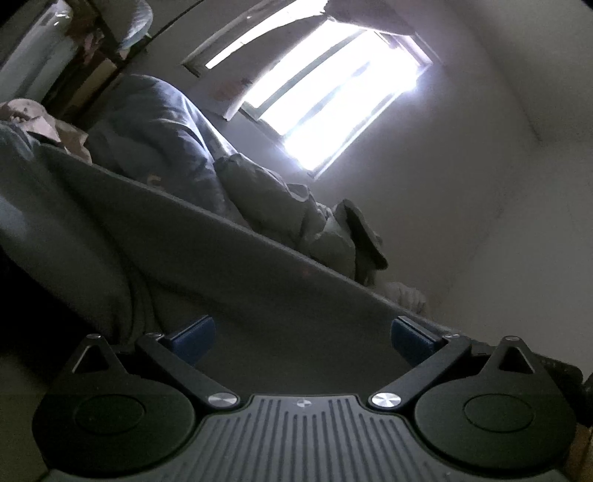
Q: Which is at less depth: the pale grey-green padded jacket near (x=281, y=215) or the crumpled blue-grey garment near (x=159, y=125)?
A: The crumpled blue-grey garment.
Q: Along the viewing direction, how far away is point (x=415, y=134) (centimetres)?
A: 132.2cm.
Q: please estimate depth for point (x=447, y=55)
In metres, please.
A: 1.226m.
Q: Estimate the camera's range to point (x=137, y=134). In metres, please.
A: 0.562m.
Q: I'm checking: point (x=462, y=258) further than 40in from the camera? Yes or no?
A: Yes.
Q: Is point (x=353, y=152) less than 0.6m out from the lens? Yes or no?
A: No.
